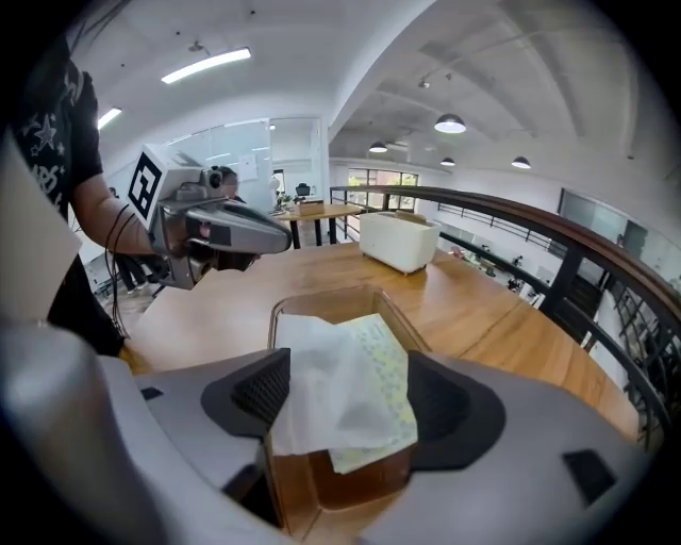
Is point (464, 309) nearer than 20 cm to the camera or not? Yes or no?
=> No.
What's the depth to point (266, 149)?
=> 259.5 cm.
is the camera less than 16 cm away from point (343, 315)
Yes or no?
=> No.
Find the depth of point (258, 151).
=> 255.9 cm.
